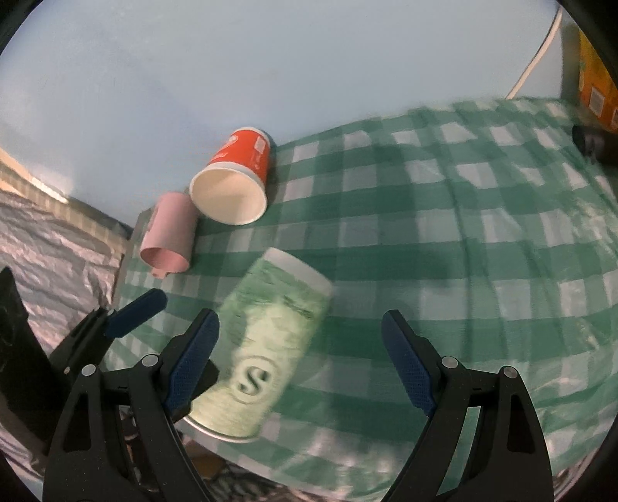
i need the depth for the pink cup at [169, 235]
(Unit: centimetres) Digits only.
26.6

How far is the point at [180, 188] from me, looking through this camera (centimetres)? Digits only.
42.8

Between the red cup at [235, 181] and the point at [362, 427], what's the distance (centimetres)? Digits only.
30.4

how far is it the point at [319, 453] to the point at [360, 52]
(Unit: centimetres) Digits only.
37.0

From this vantage point, how far off is the red cup at [235, 181] (centimetres)? Digits only.
29.9

Depth comparison between the point at [319, 453] and the point at [360, 52]: which is farther?
point at [360, 52]

What's the range from the camera to the point at [362, 427] (centimetres)? Digits only.
13.3

distance camera the point at [343, 405]
(Unit: centimetres) Digits only.
14.7

